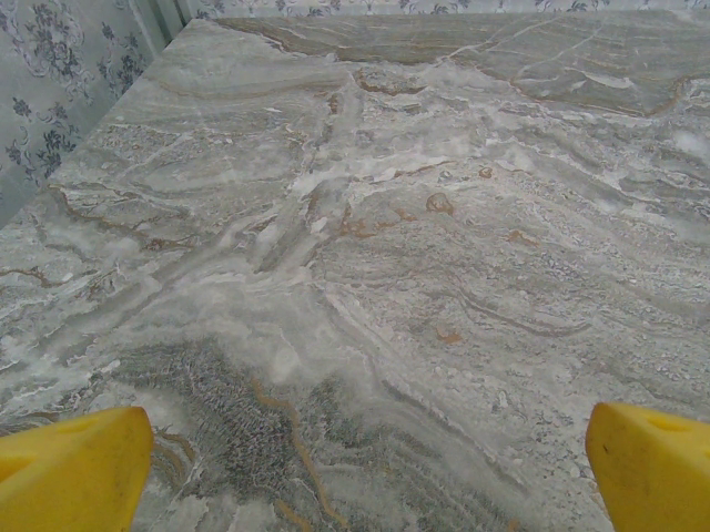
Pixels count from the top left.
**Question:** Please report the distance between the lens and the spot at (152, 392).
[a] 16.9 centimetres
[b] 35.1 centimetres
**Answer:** a

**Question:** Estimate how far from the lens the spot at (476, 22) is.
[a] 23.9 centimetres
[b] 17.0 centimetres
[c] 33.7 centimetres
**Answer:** c

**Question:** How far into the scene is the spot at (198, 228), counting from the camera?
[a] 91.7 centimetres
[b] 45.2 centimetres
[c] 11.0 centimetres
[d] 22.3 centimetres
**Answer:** d

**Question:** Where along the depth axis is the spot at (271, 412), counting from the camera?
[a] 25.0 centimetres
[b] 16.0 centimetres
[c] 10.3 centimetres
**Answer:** b

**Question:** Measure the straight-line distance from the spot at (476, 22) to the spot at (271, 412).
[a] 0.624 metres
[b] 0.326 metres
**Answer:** b

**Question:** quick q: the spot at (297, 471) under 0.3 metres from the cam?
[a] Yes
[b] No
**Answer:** a

